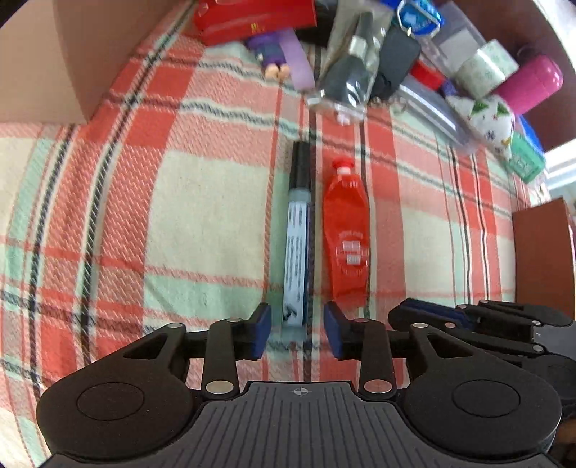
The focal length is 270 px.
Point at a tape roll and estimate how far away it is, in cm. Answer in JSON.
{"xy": [482, 64], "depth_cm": 20.2}
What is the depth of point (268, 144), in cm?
19.0
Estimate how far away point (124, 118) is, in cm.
15.0
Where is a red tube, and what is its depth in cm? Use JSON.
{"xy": [346, 234], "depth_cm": 19.1}
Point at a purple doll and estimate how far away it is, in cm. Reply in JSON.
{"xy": [273, 54], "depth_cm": 19.4}
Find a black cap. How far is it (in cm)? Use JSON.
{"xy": [300, 166], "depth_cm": 18.4}
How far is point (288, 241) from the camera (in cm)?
16.8
